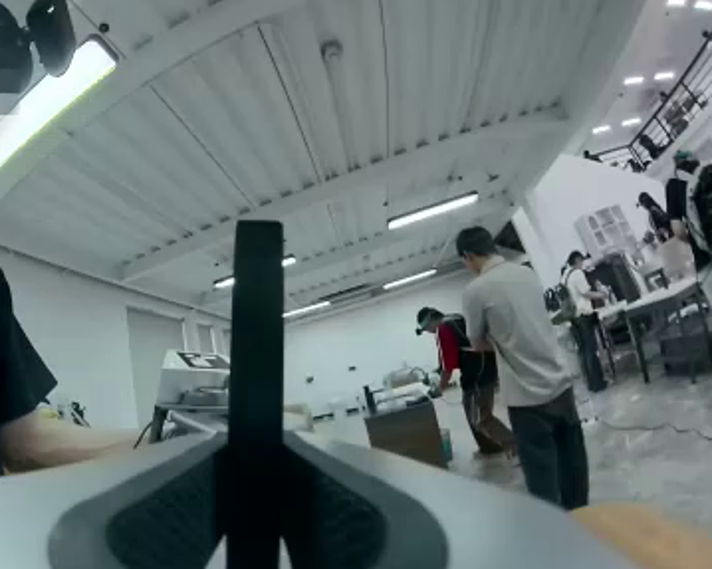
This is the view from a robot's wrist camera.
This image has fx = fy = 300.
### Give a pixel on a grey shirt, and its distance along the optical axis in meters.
<518, 353>, 1.3 m

